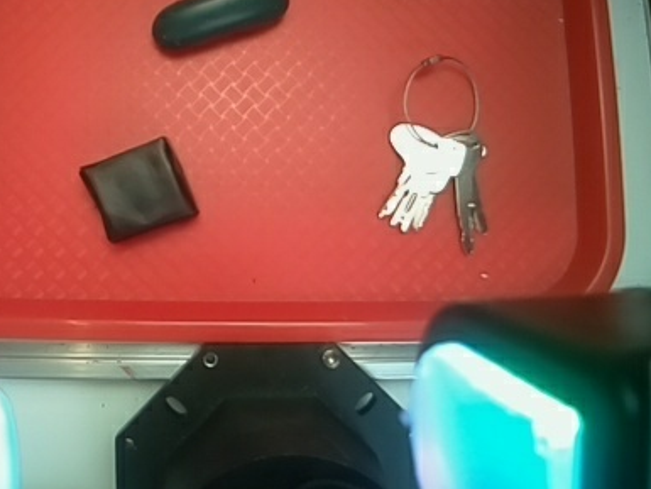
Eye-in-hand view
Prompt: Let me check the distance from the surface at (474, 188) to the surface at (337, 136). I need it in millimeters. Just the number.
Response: 79

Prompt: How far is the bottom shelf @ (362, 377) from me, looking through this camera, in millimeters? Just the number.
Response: Not in the image

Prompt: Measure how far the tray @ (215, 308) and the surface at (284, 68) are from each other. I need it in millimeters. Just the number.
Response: 134

